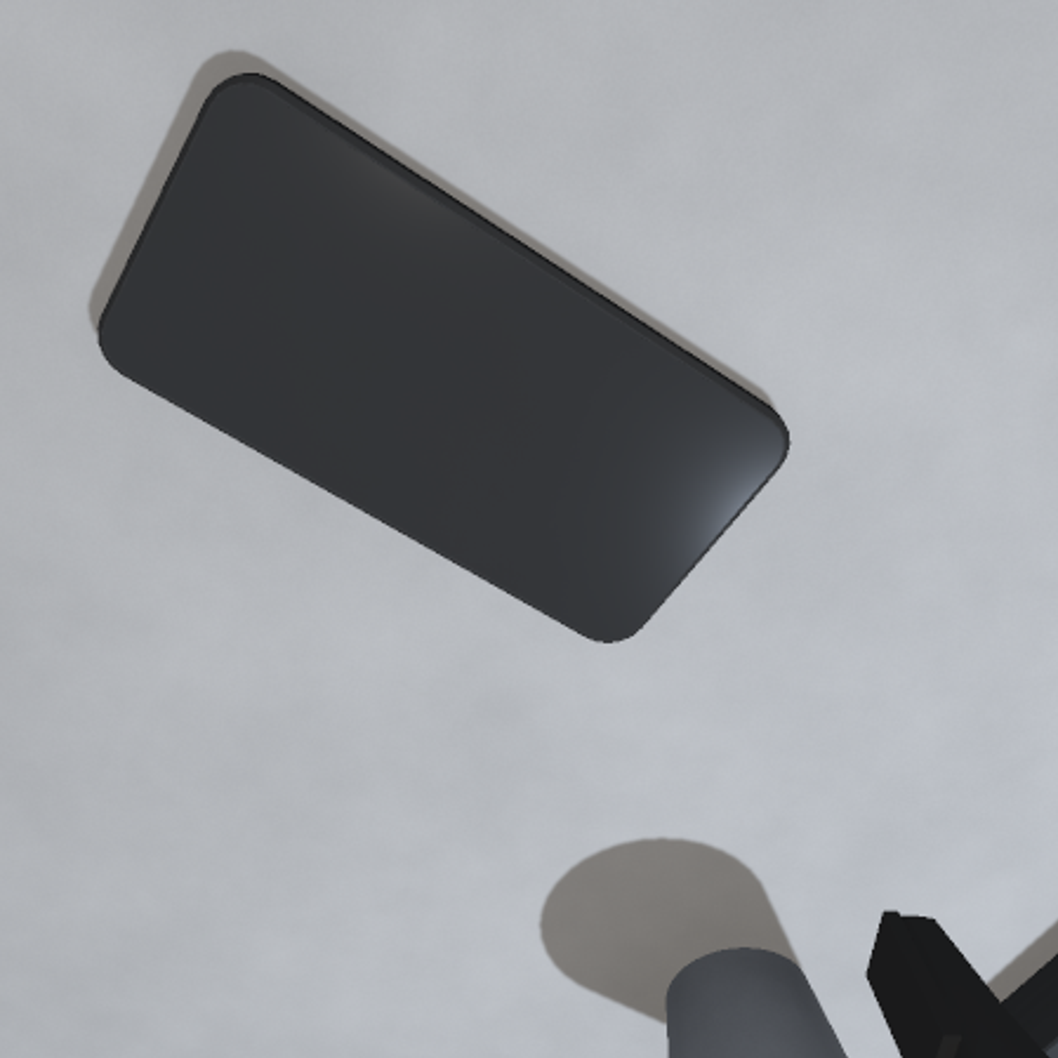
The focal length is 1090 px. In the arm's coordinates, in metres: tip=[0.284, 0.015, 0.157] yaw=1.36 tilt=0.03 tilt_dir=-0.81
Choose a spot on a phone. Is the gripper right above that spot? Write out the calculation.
Phone: pixel (430, 366)
Going straight down, the gripper lands at: (435, 371)
Error right in the picture ≈ -0.001 m
Error up in the picture ≈ 0.002 m
Picture right, in the arm's axes = (cos(yaw), sin(yaw)) = (cos(1.36), sin(1.36)) = (0.209, 0.978)
Picture up, in the arm's axes = (-sin(yaw), cos(yaw)) = (-0.978, 0.209)
Move = error right · picture right + error up · picture up = -0.001 · (0.209, 0.978) + 0.002 · (-0.978, 0.209) = (-0.002, -0.001) m
Goal = tip + move = (0.284, 0.015) + (-0.002, -0.001) = (0.282, 0.014) m
Length of the move = √((-0.002)² + (-0.001)²) = 0.002 m
Lined up (within 0.02 m)? 0.002 < 0.02, so yes
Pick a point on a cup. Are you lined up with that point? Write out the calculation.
Cup: pixel (757, 1049)
Going straight down, the gripper lands at: (435, 371)
Error right in the picture ≈ 0.096 m
Error up in the picture ≈ -0.191 m
Picture right, in the arm's axes = (cos(yaw), sin(yaw)) = (cos(1.36), sin(1.36)) = (0.209, 0.978)
Picture up, in the arm's axes = (-sin(yaw), cos(yaw)) = (-0.978, 0.209)
Move = error right · picture right + error up · picture up = 0.096 · (0.209, 0.978) + (-0.191) · (-0.978, 0.209) = (0.207, 0.054) m
Goal = tip + move = (0.284, 0.015) + (0.207, 0.054) = (0.491, 0.069) m
Length of the move = √(0.207² + 0.054²) = 0.214 m
Lined up (within 0.02 m)? 0.214 ≥ 0.02, so no
